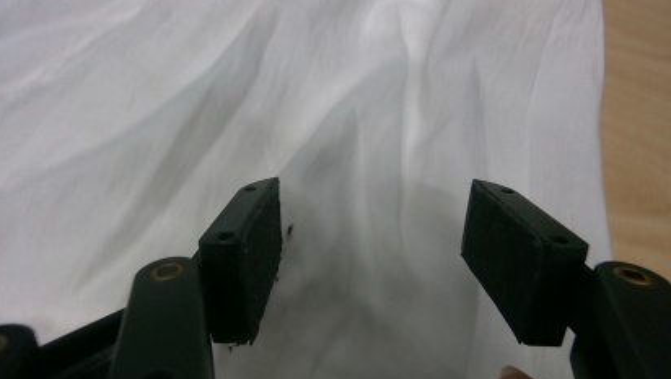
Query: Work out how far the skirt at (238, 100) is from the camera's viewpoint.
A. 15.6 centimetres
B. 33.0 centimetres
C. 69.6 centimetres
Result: A
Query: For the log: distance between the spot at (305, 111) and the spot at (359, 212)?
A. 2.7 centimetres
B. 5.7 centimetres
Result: B
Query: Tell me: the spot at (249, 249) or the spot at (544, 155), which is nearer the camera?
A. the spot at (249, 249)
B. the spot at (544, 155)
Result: A
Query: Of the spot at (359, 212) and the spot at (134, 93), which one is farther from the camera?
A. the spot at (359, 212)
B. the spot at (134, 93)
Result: B
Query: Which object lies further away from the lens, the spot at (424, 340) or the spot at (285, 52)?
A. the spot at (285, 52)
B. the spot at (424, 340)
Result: A
